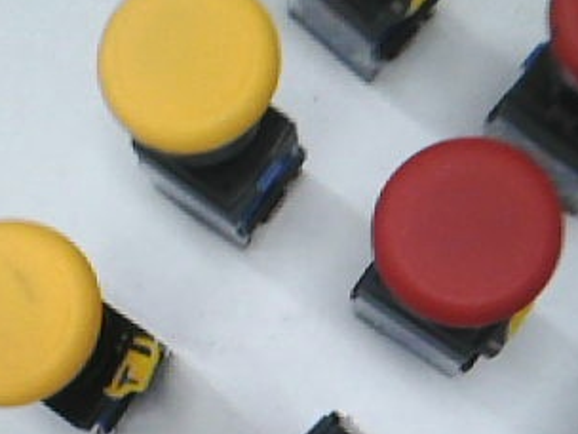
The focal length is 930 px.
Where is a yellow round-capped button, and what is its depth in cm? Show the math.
Position in the image: (8, 307)
Edges: (8, 221), (8, 404)
Span in pixels = 404 − 221 = 183 px
True span ≈ 3.7 cm
Distance = focal length × true span / span in pixels = 930 × 3.7 / 183 = 18.8 cm
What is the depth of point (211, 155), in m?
0.21
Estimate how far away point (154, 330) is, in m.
0.26
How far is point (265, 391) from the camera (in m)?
0.26
